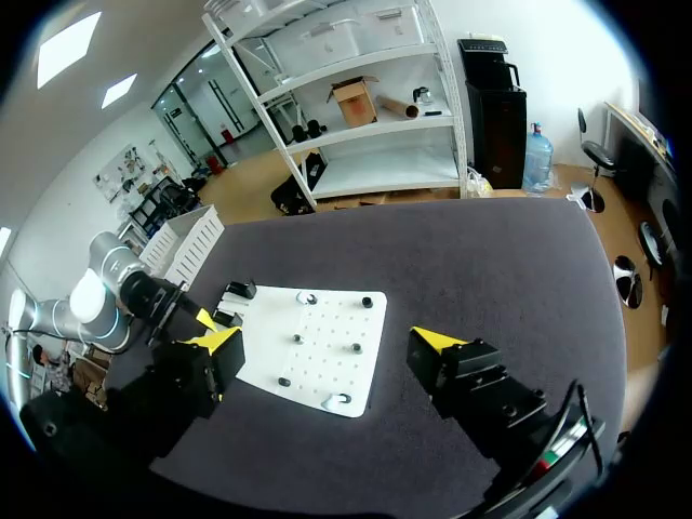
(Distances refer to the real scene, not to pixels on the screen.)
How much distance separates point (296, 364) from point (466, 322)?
0.21 m

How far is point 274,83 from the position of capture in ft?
8.28

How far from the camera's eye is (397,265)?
0.31 metres

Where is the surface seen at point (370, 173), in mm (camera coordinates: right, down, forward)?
(285, -589, 1631)

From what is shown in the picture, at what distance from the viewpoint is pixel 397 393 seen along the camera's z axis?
205 millimetres

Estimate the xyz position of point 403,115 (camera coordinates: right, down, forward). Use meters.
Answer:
(0.401, -0.768, 1.073)

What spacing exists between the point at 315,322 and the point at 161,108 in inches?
212.99

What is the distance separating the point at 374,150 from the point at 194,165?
409.9 centimetres

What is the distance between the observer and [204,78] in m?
2.59

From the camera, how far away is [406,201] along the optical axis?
1513 millimetres

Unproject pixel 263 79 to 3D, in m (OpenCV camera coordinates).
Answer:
(-0.995, -2.493, 2.496)

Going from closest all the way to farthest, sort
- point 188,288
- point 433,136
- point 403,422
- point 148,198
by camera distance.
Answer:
point 403,422 < point 188,288 < point 433,136 < point 148,198

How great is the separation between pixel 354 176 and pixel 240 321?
1.55m

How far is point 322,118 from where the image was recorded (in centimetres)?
158.5

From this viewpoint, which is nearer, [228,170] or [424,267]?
[424,267]

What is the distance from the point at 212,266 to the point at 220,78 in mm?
3884

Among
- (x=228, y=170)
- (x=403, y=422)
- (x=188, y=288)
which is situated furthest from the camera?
(x=228, y=170)

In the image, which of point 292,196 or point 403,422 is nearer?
point 403,422

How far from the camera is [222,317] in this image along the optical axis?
328 millimetres

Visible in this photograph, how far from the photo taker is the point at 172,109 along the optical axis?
10.088 ft

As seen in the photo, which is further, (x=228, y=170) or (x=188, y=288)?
(x=228, y=170)

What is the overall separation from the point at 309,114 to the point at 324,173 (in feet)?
1.75

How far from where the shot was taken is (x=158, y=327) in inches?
10.77
